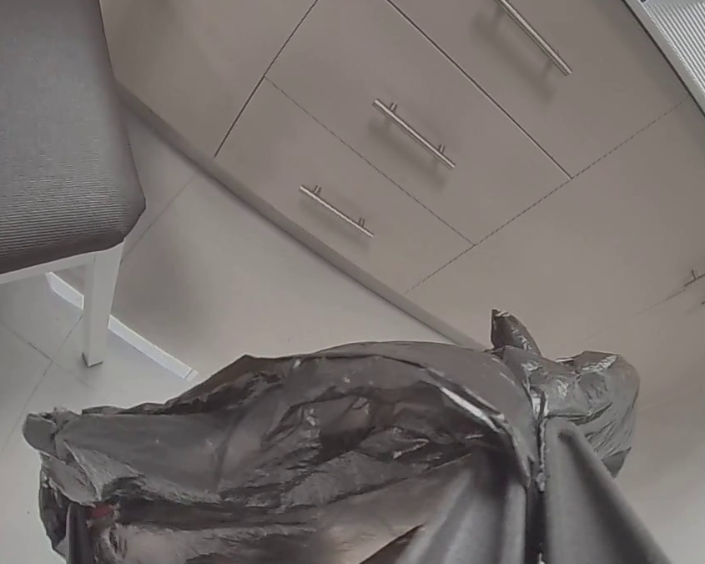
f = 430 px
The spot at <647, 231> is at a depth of 60 cm.
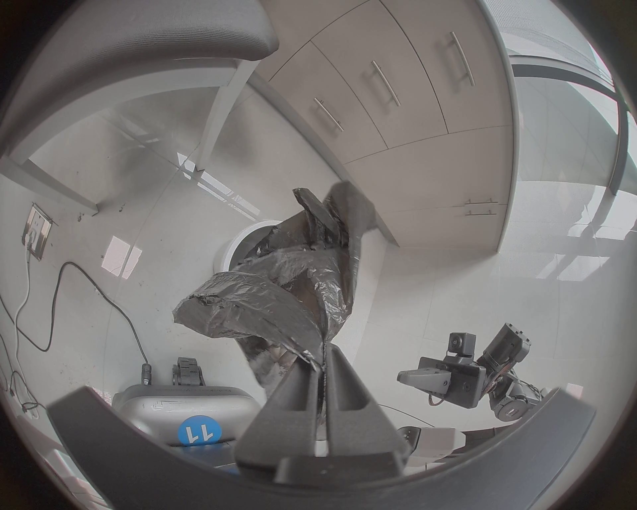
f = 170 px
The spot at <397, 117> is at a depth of 43 cm.
